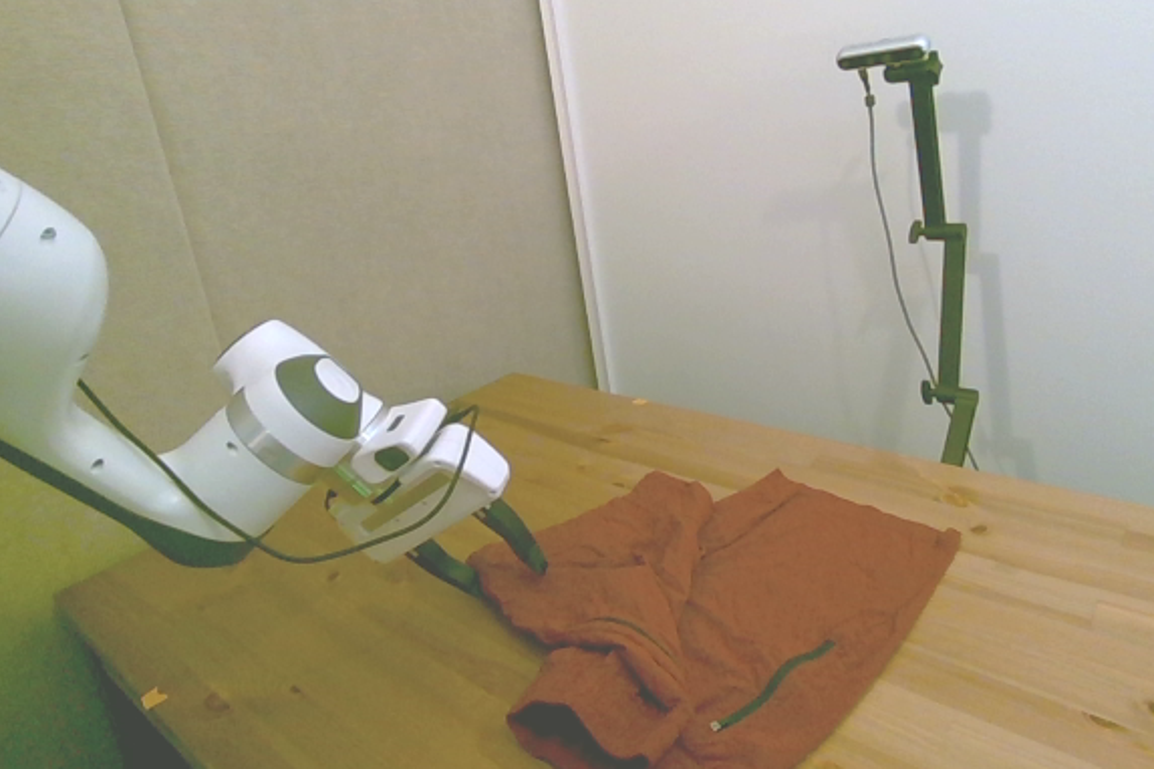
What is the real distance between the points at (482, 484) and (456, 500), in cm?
4.1
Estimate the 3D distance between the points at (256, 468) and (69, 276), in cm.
20.6
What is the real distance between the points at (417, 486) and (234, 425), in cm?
18.5
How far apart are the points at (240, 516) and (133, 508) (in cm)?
7.1
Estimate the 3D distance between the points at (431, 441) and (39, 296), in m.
0.33
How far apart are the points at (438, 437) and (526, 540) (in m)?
0.14
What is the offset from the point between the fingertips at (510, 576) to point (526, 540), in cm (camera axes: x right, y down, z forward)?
2.0, -4.6, -3.0
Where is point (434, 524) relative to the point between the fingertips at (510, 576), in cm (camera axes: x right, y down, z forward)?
-6.6, -6.5, -4.3
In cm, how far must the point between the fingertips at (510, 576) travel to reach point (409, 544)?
10.5
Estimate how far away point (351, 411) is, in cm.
63.9
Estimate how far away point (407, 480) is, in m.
0.73
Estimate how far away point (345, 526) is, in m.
0.79
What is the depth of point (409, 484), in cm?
73.7
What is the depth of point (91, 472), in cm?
53.7
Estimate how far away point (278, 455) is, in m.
0.60
